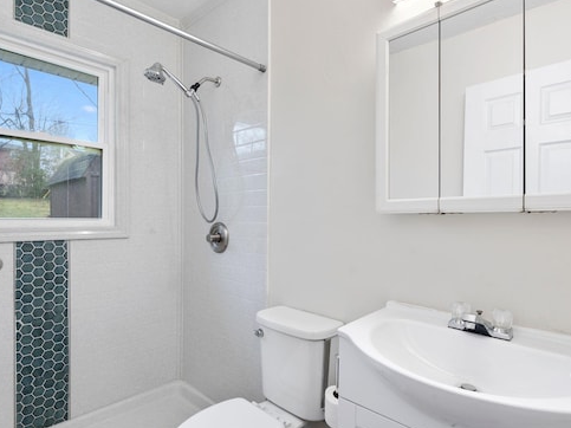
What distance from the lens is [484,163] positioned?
99cm

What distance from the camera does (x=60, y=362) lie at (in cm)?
176

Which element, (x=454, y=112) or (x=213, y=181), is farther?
(x=213, y=181)

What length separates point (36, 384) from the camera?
1687 mm

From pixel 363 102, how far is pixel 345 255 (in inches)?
23.9

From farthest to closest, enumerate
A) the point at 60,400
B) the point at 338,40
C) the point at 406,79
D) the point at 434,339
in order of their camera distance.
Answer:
the point at 60,400
the point at 338,40
the point at 406,79
the point at 434,339

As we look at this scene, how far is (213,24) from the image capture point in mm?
2008

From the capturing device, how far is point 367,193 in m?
1.29

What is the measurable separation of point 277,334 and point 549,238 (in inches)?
38.4

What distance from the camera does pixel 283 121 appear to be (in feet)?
5.27

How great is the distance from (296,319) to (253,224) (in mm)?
564

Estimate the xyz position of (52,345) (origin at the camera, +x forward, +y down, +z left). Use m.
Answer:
(1.73, 0.69, 1.21)

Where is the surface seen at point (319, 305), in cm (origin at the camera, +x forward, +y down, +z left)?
(145, 40, -15)

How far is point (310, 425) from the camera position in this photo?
1417mm

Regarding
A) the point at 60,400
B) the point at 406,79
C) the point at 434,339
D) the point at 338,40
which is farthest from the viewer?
the point at 60,400

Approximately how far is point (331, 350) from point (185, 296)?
124cm

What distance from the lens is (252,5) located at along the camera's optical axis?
177 cm

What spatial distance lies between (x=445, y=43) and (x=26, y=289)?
6.87ft

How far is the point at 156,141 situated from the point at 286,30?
41.8 inches

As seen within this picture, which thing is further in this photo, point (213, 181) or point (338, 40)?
point (213, 181)

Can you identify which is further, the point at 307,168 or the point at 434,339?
the point at 307,168

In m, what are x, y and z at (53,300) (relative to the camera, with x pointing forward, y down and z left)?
(1.74, 0.45, 1.20)

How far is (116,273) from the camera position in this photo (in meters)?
1.96
